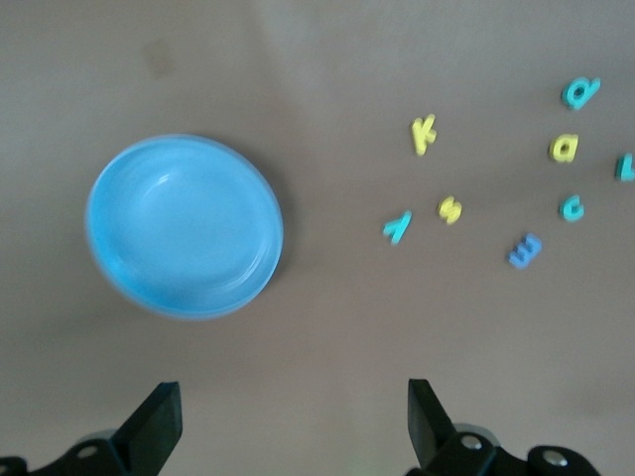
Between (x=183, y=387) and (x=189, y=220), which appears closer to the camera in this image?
(x=189, y=220)

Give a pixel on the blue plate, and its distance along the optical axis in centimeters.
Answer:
[184,226], 41.6 centimeters

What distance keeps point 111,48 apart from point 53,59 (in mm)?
56

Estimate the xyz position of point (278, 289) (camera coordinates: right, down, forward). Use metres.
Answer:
(-0.050, 0.055, 0.454)

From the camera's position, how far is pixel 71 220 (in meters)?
0.411

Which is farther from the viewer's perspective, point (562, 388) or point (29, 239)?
point (562, 388)

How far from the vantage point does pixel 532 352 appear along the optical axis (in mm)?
508

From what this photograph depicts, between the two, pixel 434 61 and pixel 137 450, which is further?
pixel 434 61

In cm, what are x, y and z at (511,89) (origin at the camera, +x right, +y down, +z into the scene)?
(19.3, -15.5, 38.6)

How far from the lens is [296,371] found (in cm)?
49.9

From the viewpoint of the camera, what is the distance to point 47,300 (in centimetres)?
44.4

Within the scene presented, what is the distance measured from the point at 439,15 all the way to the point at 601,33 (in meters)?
0.163

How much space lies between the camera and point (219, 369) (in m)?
0.492

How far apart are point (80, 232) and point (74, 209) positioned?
26mm

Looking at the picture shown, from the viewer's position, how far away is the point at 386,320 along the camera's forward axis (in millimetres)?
479

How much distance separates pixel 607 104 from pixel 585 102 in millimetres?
24

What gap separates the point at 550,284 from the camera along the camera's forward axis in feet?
1.546

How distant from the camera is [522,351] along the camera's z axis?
1.663 feet
